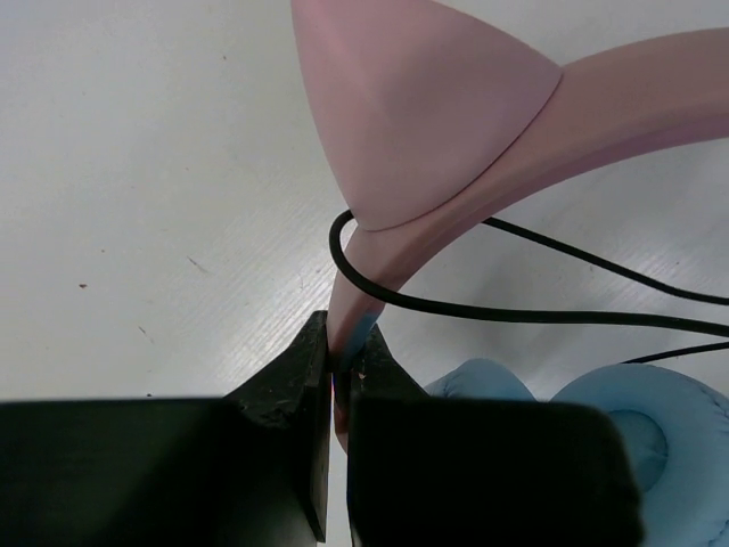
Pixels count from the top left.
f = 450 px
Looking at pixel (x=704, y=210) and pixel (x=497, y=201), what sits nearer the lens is pixel (x=497, y=201).
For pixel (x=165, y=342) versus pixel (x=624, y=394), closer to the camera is pixel (x=624, y=394).
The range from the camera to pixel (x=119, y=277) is 31.6 centimeters.
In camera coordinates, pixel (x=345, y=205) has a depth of 29.7 centimeters.
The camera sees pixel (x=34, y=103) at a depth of 30.9 centimeters.
